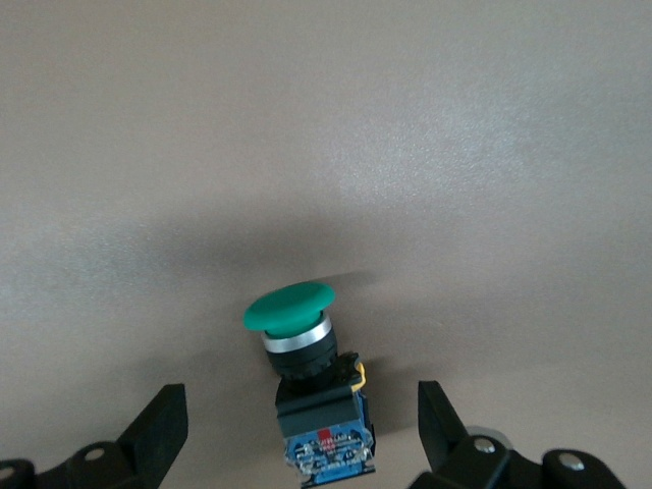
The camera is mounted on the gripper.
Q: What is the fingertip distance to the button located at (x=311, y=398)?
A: about 0.5cm
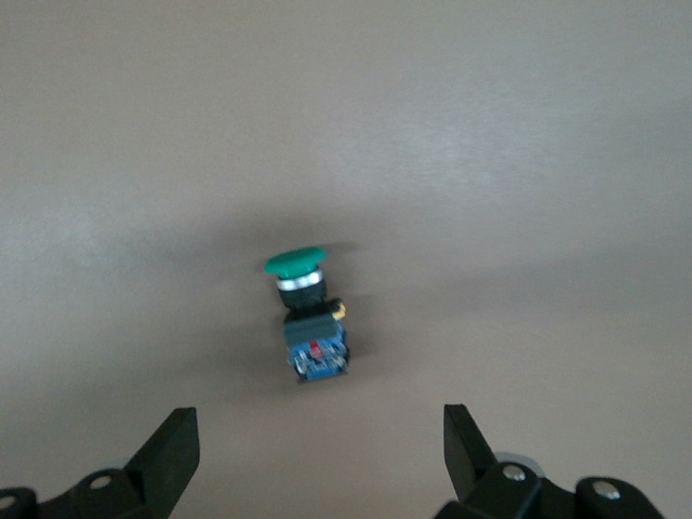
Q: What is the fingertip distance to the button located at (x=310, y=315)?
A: about 10.4cm
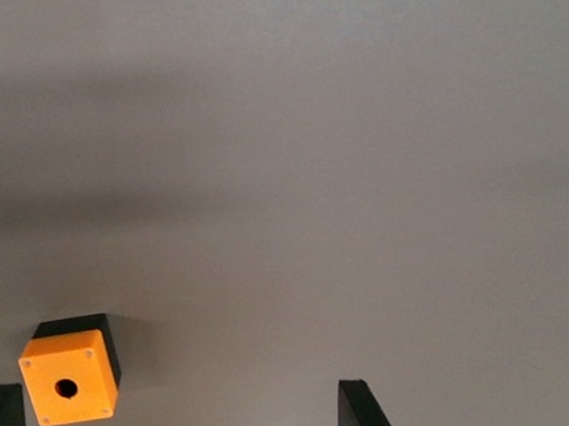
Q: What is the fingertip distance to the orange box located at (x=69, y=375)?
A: about 37.1cm
